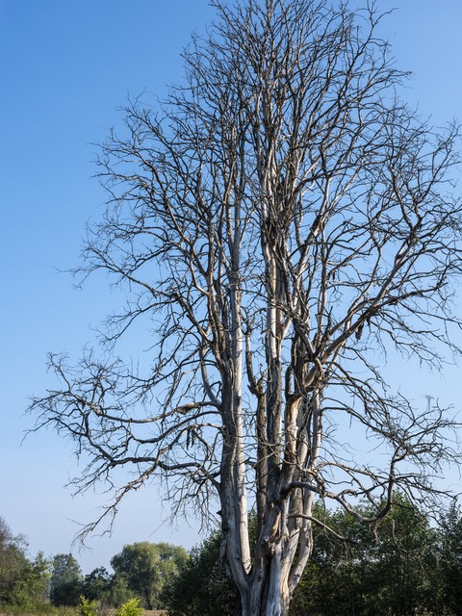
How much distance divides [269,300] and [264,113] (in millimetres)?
4858

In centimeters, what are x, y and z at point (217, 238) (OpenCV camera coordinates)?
(-34, -169, 1759)

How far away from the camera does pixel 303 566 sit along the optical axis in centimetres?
1606

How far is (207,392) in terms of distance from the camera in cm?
1694

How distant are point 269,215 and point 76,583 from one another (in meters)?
54.4

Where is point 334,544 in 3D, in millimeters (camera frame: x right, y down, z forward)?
(2882, 6578, 20207)

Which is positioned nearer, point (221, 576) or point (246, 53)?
point (246, 53)

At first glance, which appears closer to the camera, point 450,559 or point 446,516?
point 446,516

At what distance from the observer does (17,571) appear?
52006 millimetres

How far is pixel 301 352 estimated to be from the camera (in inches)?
631

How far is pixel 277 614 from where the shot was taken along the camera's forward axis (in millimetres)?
15064

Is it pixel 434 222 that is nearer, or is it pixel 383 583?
pixel 434 222

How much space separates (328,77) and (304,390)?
7202mm

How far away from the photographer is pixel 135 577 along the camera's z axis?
7520 cm

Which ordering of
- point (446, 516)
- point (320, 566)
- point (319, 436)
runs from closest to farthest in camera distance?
point (446, 516)
point (319, 436)
point (320, 566)

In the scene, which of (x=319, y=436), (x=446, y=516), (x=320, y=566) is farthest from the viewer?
(x=320, y=566)

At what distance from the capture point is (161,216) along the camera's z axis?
57.6 feet

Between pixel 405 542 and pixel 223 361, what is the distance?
7426 millimetres

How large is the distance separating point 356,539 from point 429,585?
8.32ft

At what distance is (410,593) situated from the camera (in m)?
18.7

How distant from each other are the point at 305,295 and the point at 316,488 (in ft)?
13.7

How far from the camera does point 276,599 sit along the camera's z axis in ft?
49.7

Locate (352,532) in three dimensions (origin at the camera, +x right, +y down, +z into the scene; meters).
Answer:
(3.46, 6.38, 20.61)
